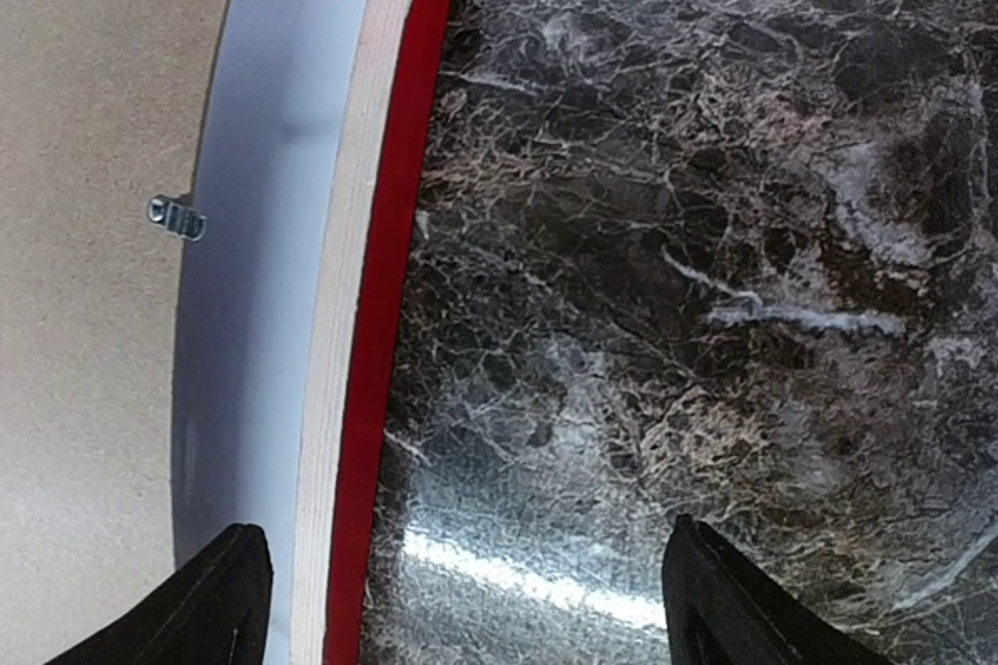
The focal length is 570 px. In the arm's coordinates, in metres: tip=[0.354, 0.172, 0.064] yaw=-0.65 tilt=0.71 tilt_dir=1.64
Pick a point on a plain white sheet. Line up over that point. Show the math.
Plain white sheet: at (276, 107)
Going straight down, the gripper lands at: (569, 481)
Gap right in the image: about -0.106 m
Gap up in the image: about 0.118 m
Image right, in the arm's axes = (cos(yaw), sin(yaw)) = (cos(-0.65), sin(-0.65)) = (0.796, -0.605)
Image up, in the arm's axes = (-sin(yaw), cos(yaw)) = (0.605, 0.796)
Move = gap right * image right + gap up * image up = -0.106 * (0.796, -0.605) + 0.118 * (0.605, 0.796) = (-0.013, 0.158) m
New position = tip + move = (0.354, 0.172) + (-0.013, 0.158) = (0.341, 0.330) m
Length of the move = sqrt((-0.013)^2 + 0.158^2) = 0.159 m
Lined up before the move (within 0.02 m)? 0.159 >= 0.02, so no
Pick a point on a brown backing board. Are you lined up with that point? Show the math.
Brown backing board: at (76, 79)
Going straight down, the gripper lands at: (569, 481)
Gap right in the image: about -0.126 m
Gap up in the image: about 0.115 m
Image right, in the arm's axes = (cos(yaw), sin(yaw)) = (cos(-0.65), sin(-0.65)) = (0.796, -0.605)
Image up, in the arm's axes = (-sin(yaw), cos(yaw)) = (0.605, 0.796)
Move = gap right * image right + gap up * image up = -0.126 * (0.796, -0.605) + 0.115 * (0.605, 0.796) = (-0.031, 0.168) m
New position = tip + move = (0.354, 0.172) + (-0.031, 0.168) = (0.323, 0.340) m
Length of the move = sqrt((-0.031)^2 + 0.168^2) = 0.171 m
Lined up (within 0.02 m)? 0.171 >= 0.02, so no
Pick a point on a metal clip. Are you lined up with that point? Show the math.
Metal clip: at (173, 216)
Going straight down, the gripper lands at: (569, 481)
Gap right in the image: about -0.091 m
Gap up in the image: about 0.070 m
Image right, in the arm's axes = (cos(yaw), sin(yaw)) = (cos(-0.65), sin(-0.65)) = (0.796, -0.605)
Image up, in the arm's axes = (-sin(yaw), cos(yaw)) = (0.605, 0.796)
Move = gap right * image right + gap up * image up = -0.091 * (0.796, -0.605) + 0.070 * (0.605, 0.796) = (-0.030, 0.111) m
New position = tip + move = (0.354, 0.172) + (-0.030, 0.111) = (0.324, 0.283) m
Length of the move = sqrt((-0.030)^2 + 0.111^2) = 0.115 m
Lined up (within 0.02 m)? 0.115 >= 0.02, so no
